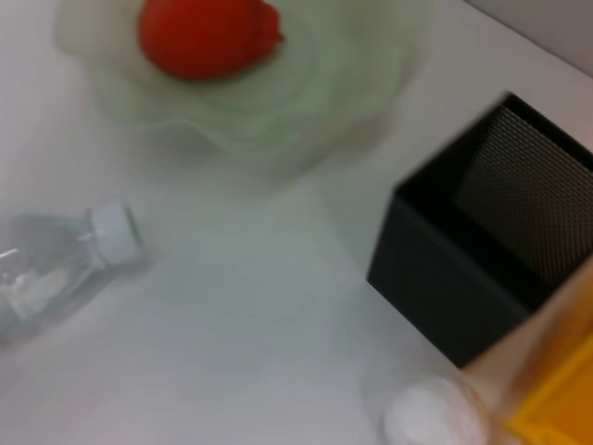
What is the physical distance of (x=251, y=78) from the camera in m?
0.371

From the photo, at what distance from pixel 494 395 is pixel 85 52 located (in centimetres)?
29.7

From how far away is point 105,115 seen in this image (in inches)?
14.45

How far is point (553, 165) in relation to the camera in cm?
24.2

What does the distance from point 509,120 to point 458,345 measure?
109mm

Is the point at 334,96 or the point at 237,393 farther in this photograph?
the point at 334,96

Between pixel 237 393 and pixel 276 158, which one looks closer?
pixel 237 393

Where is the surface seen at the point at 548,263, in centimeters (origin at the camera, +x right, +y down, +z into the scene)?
(12.4, 2.0, 28.6)

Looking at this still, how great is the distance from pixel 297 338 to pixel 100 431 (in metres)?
0.109

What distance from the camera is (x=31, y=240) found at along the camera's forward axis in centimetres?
28.6

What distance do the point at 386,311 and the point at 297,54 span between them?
18.3 centimetres

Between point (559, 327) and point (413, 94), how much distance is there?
0.555 feet

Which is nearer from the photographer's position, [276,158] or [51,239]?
[51,239]

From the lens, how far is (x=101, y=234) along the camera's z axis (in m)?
0.283

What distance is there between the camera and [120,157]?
0.353 metres

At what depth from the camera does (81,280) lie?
1.012 feet

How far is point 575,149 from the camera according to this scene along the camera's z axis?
0.229 m

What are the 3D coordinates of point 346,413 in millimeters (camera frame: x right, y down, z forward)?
(22, 96, 287)

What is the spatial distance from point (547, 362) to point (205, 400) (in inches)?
6.96

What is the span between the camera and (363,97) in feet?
1.179

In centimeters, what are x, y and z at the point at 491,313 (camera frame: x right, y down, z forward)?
(7.4, 3.5, 22.3)
